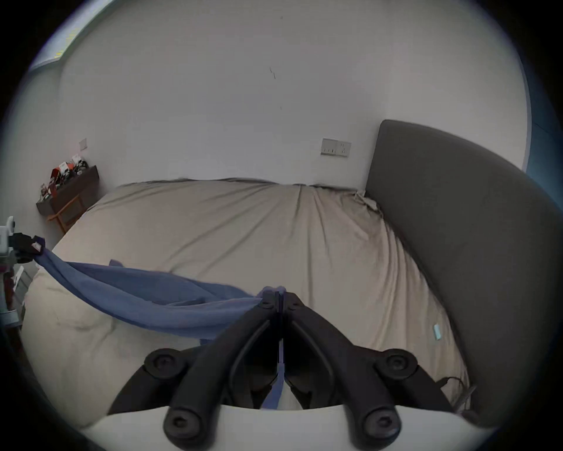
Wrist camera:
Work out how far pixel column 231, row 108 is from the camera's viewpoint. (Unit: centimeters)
around 73.7 centimeters

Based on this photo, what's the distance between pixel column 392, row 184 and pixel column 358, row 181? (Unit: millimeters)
around 321 millimeters

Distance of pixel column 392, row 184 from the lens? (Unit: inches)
around 27.3 inches

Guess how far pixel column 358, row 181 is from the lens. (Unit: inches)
around 39.4 inches

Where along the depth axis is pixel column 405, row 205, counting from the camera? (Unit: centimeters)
around 60.5 centimeters

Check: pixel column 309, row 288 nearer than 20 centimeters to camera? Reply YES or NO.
NO

